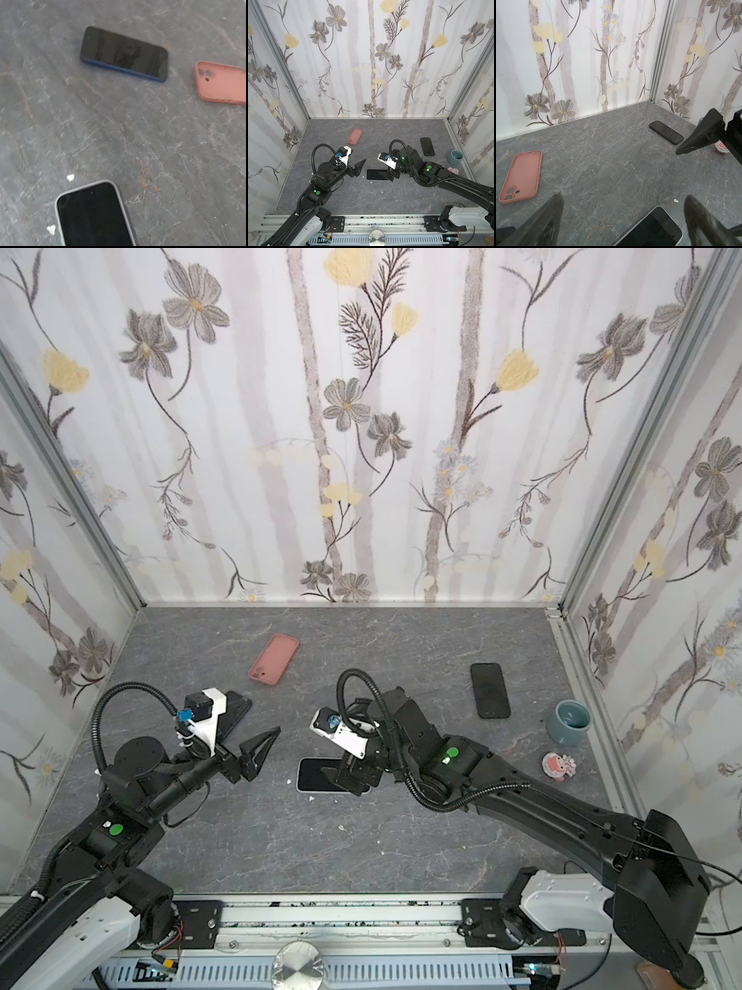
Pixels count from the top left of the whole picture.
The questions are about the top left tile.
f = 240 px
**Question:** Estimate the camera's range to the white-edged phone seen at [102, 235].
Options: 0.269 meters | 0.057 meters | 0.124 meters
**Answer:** 0.269 meters

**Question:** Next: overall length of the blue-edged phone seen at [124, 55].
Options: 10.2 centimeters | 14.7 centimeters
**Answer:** 14.7 centimeters

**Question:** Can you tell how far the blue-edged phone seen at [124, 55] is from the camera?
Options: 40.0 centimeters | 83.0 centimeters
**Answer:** 40.0 centimeters

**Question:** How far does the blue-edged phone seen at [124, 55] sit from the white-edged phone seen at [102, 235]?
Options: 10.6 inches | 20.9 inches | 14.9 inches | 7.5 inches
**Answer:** 10.6 inches

